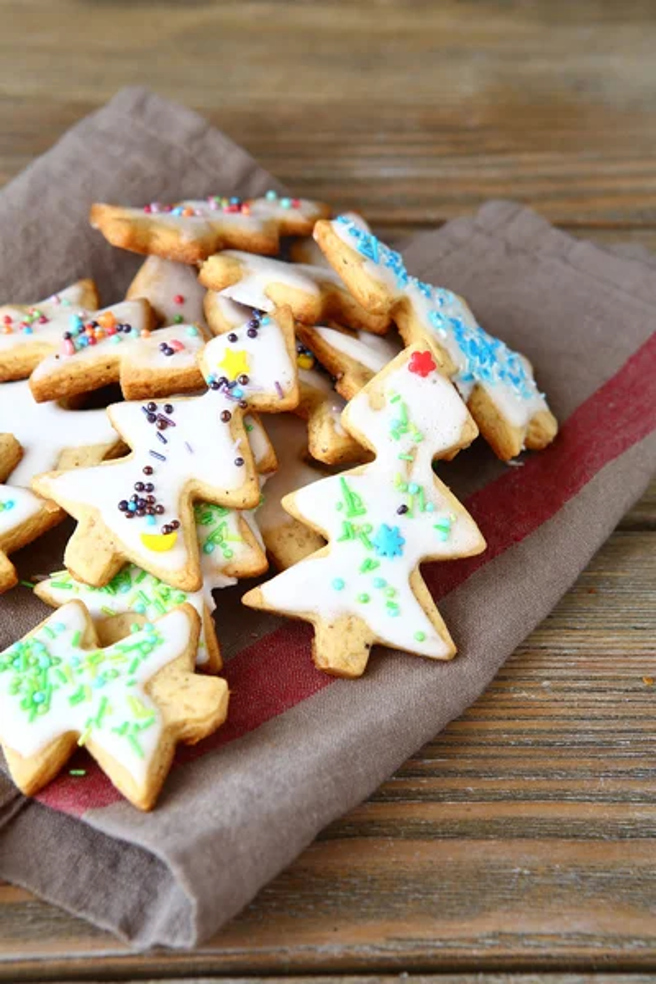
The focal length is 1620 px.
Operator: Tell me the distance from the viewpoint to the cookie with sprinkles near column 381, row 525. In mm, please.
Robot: 359
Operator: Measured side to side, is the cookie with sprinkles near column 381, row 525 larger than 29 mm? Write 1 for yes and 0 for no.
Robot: 1
